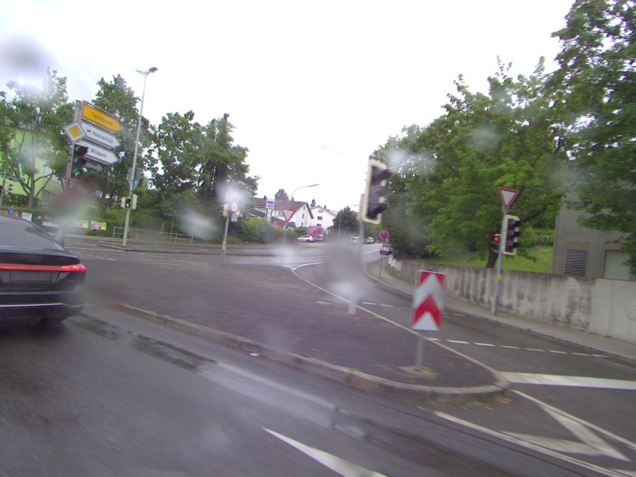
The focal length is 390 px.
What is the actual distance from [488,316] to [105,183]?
3600 centimetres

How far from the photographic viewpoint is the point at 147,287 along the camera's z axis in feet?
30.3

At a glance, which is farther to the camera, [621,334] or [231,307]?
[621,334]

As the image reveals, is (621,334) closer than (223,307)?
No

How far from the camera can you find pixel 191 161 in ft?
158

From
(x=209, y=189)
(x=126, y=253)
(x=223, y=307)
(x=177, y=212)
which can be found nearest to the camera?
(x=223, y=307)

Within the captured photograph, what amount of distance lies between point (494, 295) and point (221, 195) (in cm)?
3733

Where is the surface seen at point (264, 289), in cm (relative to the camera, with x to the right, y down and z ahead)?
(-162, 147, 1168)

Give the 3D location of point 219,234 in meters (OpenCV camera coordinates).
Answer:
(-12.87, -0.54, 50.47)

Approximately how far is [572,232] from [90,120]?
997 inches

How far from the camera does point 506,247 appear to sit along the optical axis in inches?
558

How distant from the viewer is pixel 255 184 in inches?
1912

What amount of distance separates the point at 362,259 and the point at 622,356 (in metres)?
6.94

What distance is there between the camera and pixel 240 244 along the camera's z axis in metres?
51.9

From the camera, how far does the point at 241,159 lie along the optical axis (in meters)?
45.2

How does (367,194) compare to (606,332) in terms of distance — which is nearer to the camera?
(367,194)

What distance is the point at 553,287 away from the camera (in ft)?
46.6

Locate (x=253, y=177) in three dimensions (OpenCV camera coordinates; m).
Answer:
(-7.97, -7.21, 48.31)

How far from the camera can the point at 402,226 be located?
4189 centimetres

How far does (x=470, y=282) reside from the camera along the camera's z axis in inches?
720

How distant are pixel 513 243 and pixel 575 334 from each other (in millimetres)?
3374

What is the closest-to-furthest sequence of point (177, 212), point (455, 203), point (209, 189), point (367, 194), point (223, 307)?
1. point (223, 307)
2. point (367, 194)
3. point (455, 203)
4. point (177, 212)
5. point (209, 189)

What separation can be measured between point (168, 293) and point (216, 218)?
3970cm
